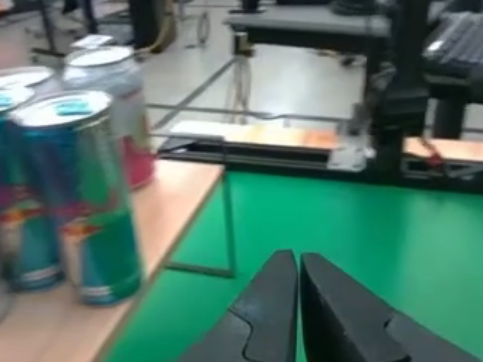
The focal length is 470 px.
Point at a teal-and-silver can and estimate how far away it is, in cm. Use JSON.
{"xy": [64, 124], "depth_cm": 25.2}
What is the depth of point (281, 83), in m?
3.392
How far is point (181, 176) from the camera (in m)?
0.468
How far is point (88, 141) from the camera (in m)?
0.262
